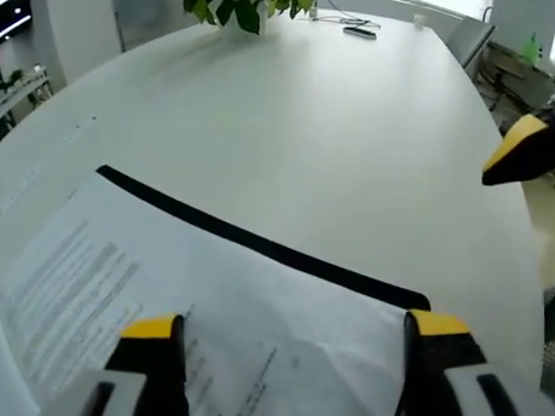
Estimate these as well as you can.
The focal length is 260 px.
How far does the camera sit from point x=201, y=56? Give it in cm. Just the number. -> 48.8
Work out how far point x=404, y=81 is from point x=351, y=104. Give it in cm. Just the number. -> 15.8
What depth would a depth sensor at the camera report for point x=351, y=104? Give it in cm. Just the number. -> 28.4
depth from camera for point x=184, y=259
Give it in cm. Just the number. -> 14.7
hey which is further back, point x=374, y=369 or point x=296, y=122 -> point x=296, y=122
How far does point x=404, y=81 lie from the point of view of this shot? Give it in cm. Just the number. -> 34.6
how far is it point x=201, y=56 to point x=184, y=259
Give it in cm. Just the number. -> 52.1
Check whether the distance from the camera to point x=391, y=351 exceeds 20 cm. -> No.
